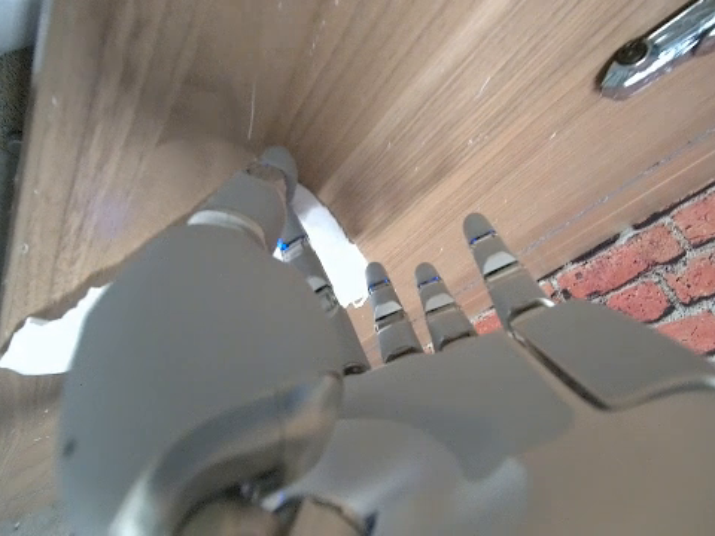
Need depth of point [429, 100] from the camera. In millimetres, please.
approximately 152 millimetres
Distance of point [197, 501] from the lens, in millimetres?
approximately 44 millimetres
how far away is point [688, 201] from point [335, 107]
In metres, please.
approximately 0.67 metres
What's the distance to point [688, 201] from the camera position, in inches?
approximately 21 inches
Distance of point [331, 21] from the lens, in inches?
approximately 4 inches
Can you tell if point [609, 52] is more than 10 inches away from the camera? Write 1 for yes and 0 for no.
0
